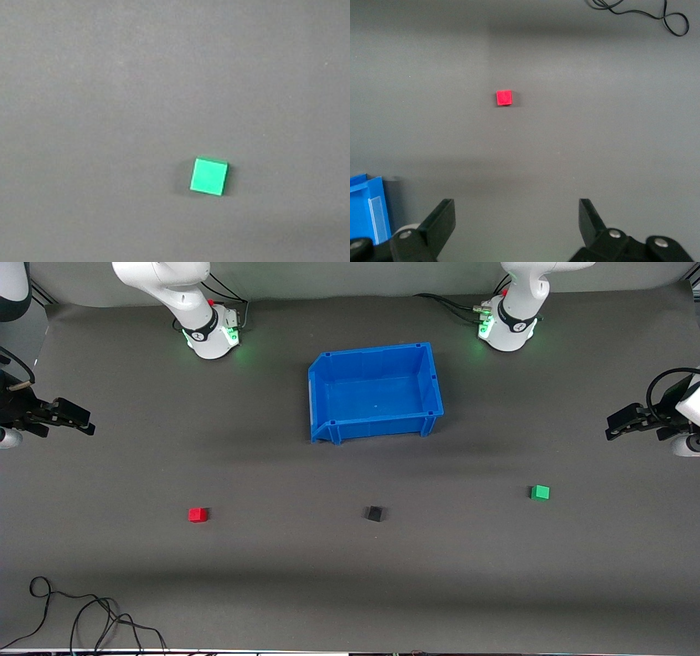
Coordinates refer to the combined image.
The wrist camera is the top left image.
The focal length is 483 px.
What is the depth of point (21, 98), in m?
0.55
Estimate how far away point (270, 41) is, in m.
0.55
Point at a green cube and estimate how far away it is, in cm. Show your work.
Pixel: (209, 176)
Edges: (191, 173), (228, 180)
Size in pixels = √((228 − 191)² + (180 − 173)²) = 38 px
Real size ≈ 4.3 cm
Depth = focal length × real size / size in pixels = 483 × 4.3 / 38 = 54.7 cm
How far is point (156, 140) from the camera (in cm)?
56.2
